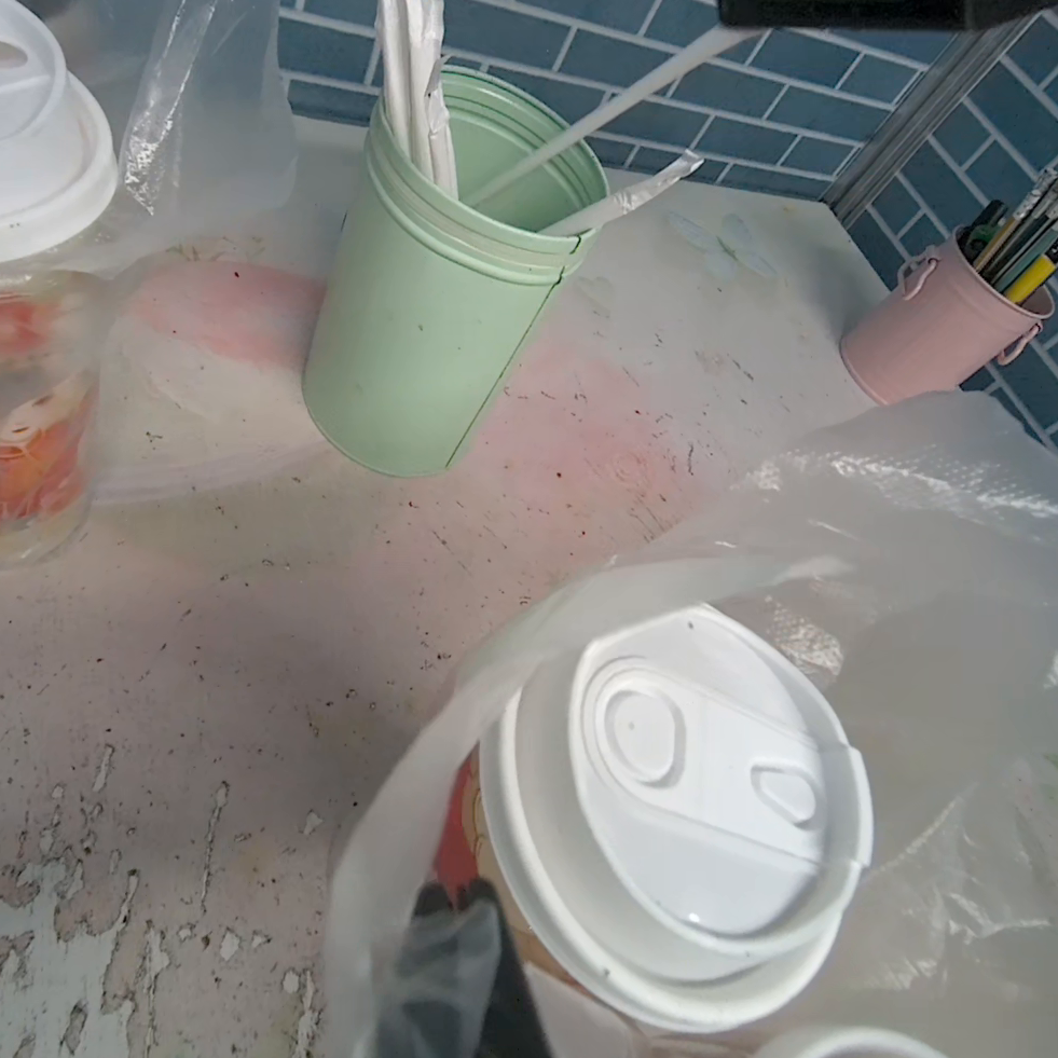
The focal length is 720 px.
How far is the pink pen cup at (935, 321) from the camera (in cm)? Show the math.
Physical size ≈ 8.9 cm
Opposite edges: (898, 286), (982, 365)
Apparent size = √((982 − 898)² + (365 − 286)²) = 115 px
Depth = focal length × physical size ÷ apparent size = 720 × 8.9 ÷ 115 = 55.7 cm
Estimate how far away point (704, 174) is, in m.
0.76
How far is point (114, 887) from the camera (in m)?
0.26
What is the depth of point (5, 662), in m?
0.28
